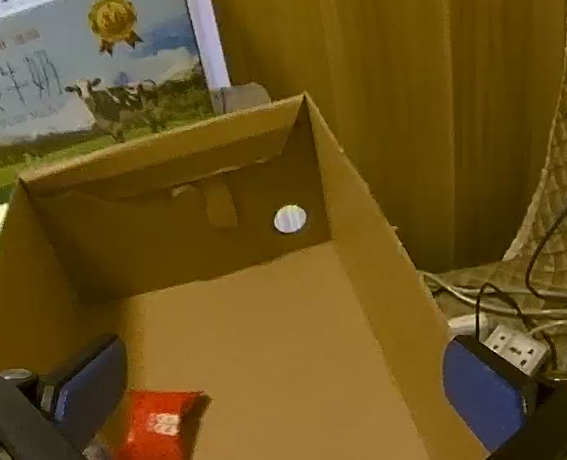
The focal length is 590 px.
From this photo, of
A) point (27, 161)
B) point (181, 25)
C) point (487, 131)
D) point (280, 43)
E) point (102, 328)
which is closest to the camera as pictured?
point (102, 328)

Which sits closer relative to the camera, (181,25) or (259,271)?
(259,271)

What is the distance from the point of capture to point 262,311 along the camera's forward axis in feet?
1.422

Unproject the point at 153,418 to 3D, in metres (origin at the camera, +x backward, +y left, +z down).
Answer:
(-0.347, 0.077, 0.114)

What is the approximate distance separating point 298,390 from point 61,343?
0.532 ft

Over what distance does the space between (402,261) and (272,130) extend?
0.177 m

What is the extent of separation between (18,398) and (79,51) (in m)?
0.522

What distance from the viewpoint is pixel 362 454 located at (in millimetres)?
329

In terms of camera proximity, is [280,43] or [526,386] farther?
[280,43]

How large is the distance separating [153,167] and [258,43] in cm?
37.1

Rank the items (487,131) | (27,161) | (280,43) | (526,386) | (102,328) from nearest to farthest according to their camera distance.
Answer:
1. (526,386)
2. (102,328)
3. (27,161)
4. (280,43)
5. (487,131)

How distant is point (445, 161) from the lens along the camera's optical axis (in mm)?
885

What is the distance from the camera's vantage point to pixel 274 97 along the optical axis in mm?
763

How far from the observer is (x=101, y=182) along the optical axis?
0.403 m

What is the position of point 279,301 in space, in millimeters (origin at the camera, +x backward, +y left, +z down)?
(-438, 3, 52)

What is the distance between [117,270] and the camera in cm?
45.0

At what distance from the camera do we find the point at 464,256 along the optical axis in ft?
3.311

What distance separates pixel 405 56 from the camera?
770mm

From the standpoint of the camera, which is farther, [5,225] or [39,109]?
[39,109]

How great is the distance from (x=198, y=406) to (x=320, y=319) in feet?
0.341

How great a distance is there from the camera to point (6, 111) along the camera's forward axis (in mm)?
564

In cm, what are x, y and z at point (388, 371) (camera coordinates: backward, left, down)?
(-37.1, -6.6, 9.0)

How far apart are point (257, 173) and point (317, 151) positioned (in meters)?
0.045
